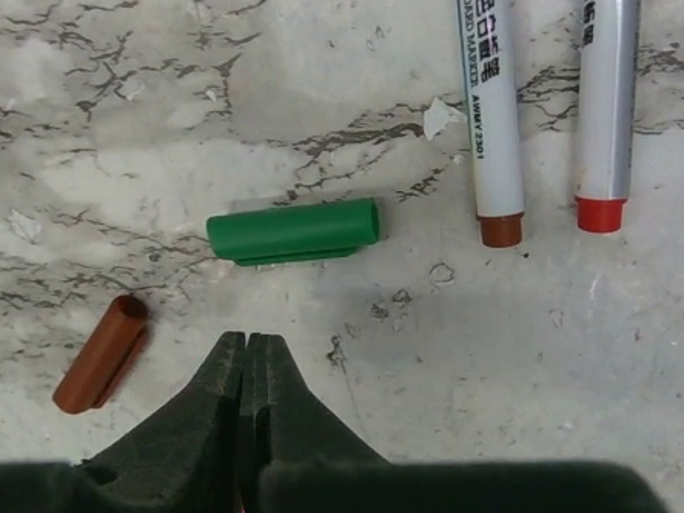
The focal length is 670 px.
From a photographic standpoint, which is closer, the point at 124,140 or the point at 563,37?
the point at 563,37

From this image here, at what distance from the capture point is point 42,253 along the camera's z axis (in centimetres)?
19.2

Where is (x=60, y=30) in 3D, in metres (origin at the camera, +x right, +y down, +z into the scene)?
(-0.074, -0.060, 0.170)

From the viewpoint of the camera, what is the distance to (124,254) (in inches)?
7.31

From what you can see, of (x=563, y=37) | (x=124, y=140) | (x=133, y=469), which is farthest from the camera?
(x=124, y=140)

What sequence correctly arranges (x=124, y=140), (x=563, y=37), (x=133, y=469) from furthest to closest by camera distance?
(x=124, y=140) → (x=563, y=37) → (x=133, y=469)

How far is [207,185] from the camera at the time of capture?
0.570 ft

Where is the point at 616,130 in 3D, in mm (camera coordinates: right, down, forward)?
(55, -25, 140)

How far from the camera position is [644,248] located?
0.509 feet

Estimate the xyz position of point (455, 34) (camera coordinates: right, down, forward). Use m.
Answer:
(0.025, -0.049, 0.150)

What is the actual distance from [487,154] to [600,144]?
2.2 cm

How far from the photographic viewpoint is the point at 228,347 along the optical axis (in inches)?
5.07

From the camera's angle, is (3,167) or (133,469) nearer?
(133,469)

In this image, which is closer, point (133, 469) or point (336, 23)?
point (133, 469)

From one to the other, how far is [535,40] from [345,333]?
0.084 m

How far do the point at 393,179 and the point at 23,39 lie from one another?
0.106 meters

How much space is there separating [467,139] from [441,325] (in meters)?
0.047

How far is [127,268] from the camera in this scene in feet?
0.613

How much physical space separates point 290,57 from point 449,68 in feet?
0.122

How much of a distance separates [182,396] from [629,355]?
111 millimetres

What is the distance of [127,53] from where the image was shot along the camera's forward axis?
6.61 inches

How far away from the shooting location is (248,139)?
16.8 centimetres

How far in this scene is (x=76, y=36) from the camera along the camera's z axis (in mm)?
169
